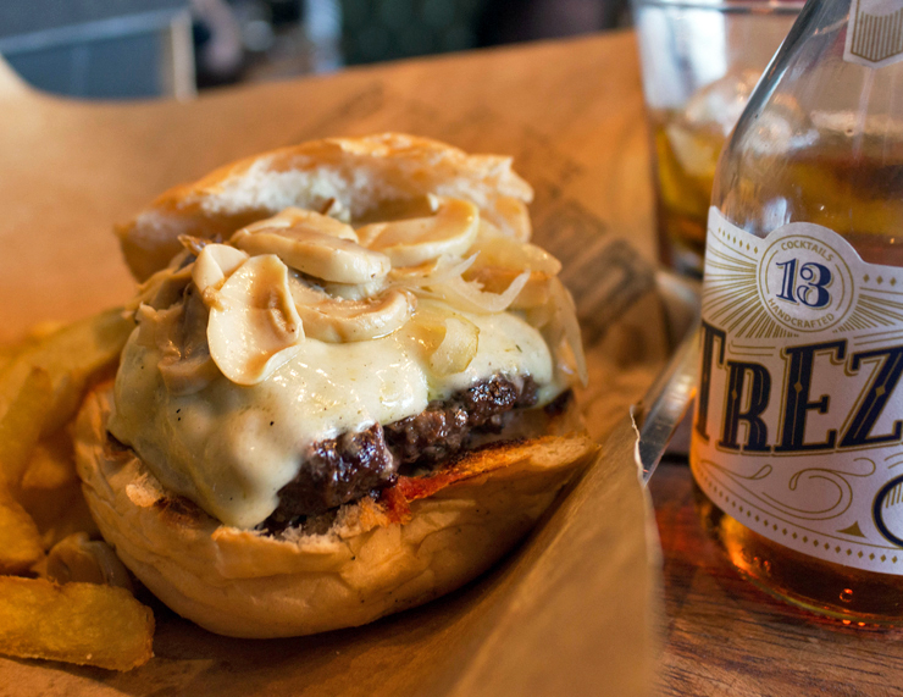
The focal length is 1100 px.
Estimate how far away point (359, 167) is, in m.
0.282
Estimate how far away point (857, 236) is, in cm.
20.9
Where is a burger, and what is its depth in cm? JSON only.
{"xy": [332, 387], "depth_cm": 22.1}
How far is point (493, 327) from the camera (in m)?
0.250
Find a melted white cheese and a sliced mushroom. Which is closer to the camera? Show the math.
Melted white cheese: at (295, 410), depth ≈ 21.6 cm
Sliced mushroom: at (314, 247), depth ≈ 24.0 cm
Comparison: 21.6 < 24.0
Answer: melted white cheese
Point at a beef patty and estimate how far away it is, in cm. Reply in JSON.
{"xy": [395, 448], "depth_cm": 23.1}
